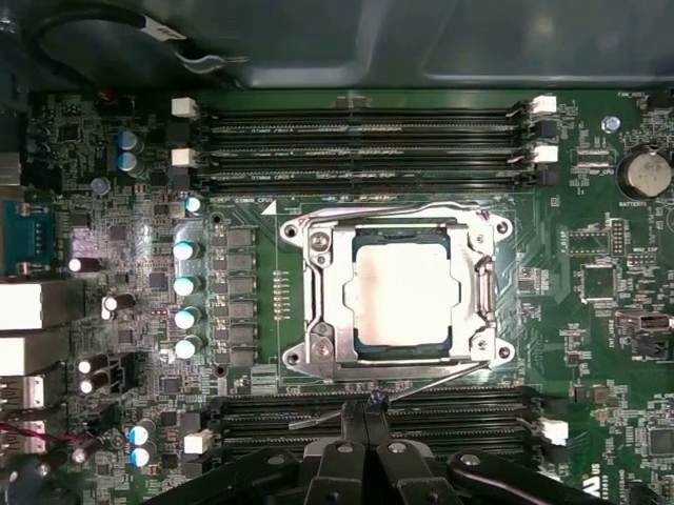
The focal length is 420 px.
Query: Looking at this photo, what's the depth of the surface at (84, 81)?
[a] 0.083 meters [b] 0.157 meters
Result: b
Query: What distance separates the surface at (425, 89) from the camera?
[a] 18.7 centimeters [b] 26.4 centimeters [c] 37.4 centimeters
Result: a
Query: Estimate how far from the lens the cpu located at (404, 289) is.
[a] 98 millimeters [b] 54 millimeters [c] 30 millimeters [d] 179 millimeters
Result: d
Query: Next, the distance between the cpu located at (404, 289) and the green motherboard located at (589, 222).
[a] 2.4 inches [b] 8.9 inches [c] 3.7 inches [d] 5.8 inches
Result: c
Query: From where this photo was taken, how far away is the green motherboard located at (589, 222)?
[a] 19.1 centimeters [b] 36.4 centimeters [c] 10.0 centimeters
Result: a
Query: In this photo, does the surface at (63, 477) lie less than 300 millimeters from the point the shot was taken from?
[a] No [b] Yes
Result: b
